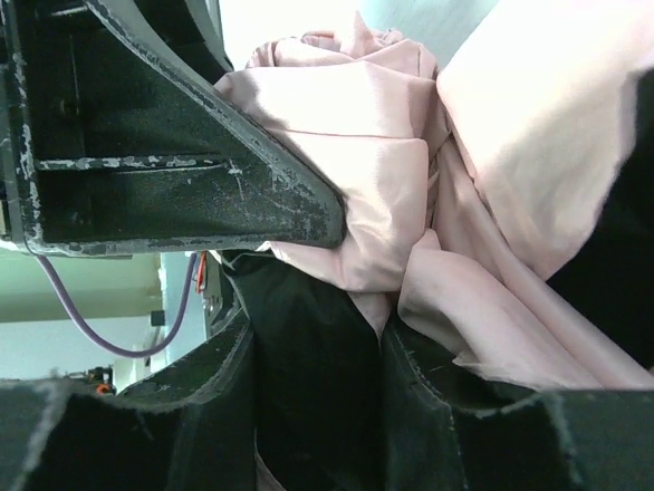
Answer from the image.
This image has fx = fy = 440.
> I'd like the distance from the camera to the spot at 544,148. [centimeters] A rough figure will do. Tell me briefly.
It's roughly 9 centimetres from the lens.
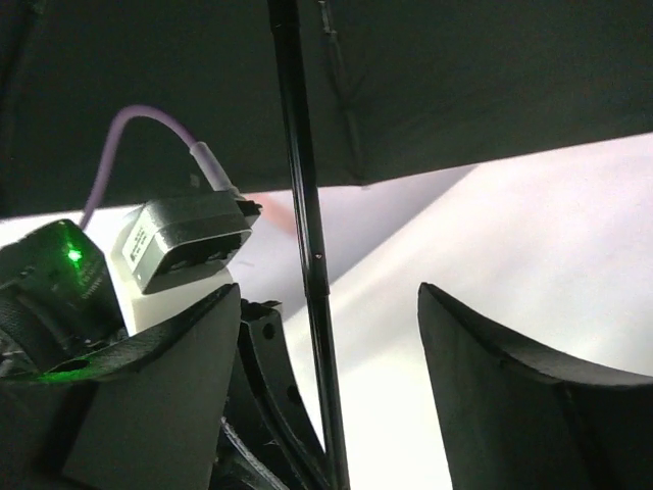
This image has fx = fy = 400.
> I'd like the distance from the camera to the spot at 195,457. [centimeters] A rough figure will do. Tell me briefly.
It's roughly 10 centimetres from the lens.
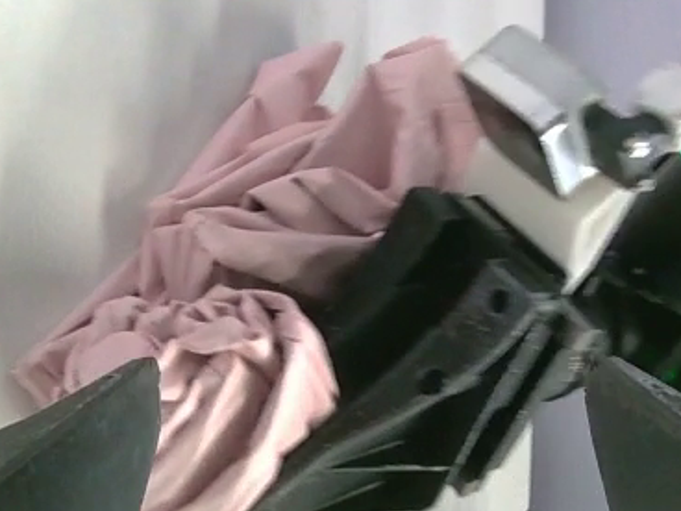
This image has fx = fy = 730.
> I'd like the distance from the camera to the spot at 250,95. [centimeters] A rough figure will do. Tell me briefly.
It's roughly 28 centimetres from the lens.
